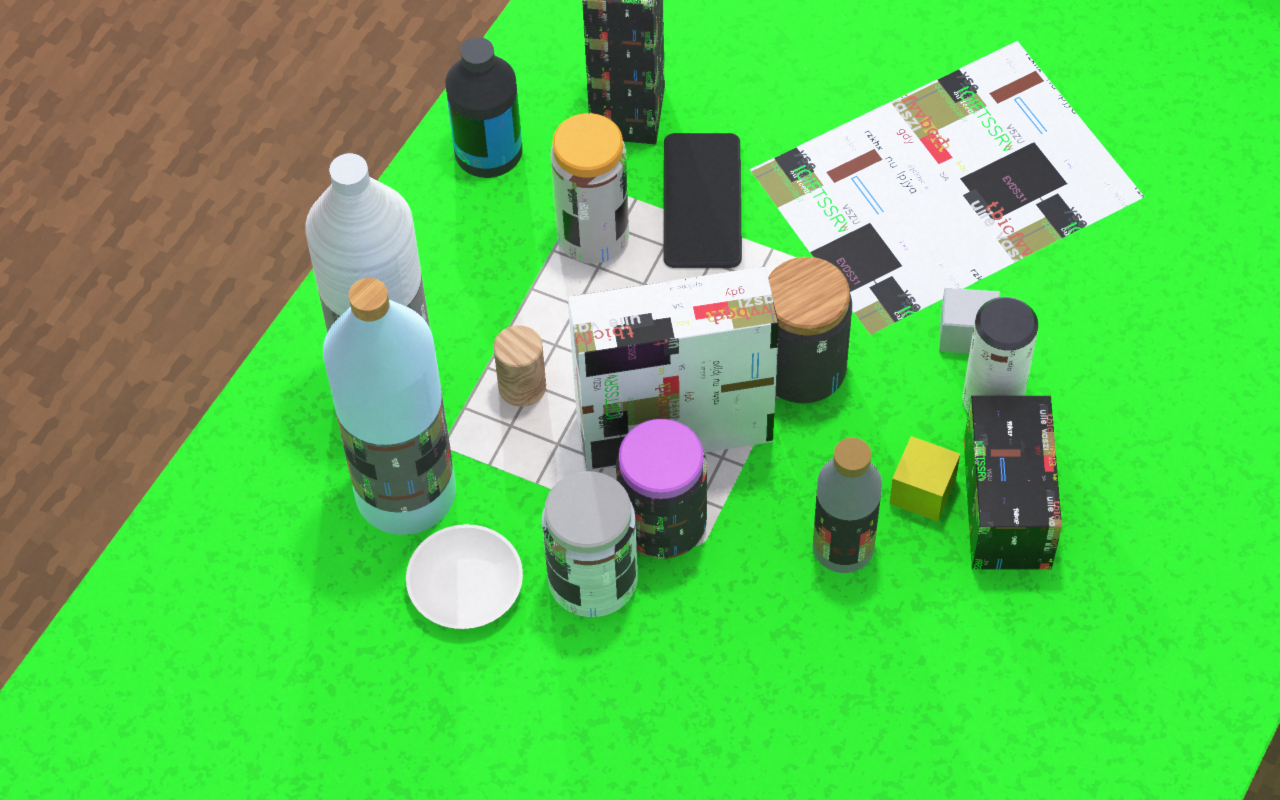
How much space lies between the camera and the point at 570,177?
7.759ft

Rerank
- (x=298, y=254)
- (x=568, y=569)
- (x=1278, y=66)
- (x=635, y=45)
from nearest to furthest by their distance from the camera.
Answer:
1. (x=568, y=569)
2. (x=635, y=45)
3. (x=1278, y=66)
4. (x=298, y=254)

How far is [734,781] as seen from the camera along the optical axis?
2.216m

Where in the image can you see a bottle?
(484, 111)

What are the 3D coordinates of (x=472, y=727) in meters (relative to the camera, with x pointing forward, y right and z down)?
(2.245, -0.138, 0.270)

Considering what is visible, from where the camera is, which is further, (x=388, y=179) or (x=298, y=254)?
(x=298, y=254)

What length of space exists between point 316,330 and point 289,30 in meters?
1.065

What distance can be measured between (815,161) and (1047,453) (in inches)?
16.06

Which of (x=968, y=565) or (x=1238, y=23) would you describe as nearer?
(x=968, y=565)

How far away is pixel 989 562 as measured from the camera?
2.299m

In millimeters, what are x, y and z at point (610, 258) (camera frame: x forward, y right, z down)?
(2470, -27, -128)

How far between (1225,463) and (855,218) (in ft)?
1.329

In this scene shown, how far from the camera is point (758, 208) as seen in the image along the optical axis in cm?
250.6

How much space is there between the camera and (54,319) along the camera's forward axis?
10.520 feet

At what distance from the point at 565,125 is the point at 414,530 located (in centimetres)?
37.5

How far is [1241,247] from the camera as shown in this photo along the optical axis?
8.116 ft

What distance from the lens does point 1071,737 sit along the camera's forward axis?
7.319 feet

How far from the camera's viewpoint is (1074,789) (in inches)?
86.91
